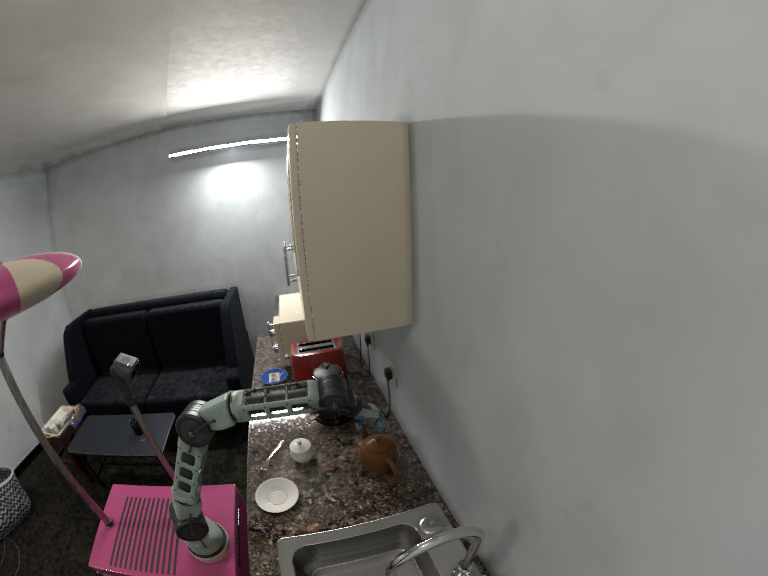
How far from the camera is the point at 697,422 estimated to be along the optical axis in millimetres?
164

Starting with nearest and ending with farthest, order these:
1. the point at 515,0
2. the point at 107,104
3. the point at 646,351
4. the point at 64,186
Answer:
the point at 646,351
the point at 515,0
the point at 107,104
the point at 64,186

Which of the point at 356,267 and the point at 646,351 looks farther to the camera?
the point at 356,267

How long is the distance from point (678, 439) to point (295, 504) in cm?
99.7

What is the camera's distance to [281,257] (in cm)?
273.7

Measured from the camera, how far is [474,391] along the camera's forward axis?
1.946ft

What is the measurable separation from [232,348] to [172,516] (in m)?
1.554

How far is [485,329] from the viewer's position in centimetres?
53.6

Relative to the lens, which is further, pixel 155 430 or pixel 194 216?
pixel 194 216

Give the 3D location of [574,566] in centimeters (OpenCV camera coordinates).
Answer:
(31.3, 45.8, 28.4)

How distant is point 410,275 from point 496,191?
419 mm

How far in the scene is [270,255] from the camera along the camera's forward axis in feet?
8.854

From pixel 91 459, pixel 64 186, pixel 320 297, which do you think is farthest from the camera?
pixel 64 186

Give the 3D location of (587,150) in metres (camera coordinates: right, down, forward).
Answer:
(0.231, -0.156, 0.271)

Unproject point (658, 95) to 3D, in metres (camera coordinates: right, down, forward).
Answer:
(0.259, -0.182, 0.165)

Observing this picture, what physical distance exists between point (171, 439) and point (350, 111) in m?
2.814

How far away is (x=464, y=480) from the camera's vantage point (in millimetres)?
662

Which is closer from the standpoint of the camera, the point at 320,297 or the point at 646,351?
the point at 646,351

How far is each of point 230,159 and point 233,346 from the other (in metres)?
1.610

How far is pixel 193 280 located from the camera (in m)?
2.517

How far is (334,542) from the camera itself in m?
0.669

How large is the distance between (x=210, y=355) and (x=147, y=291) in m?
0.930

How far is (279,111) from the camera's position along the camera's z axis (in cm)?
232.8
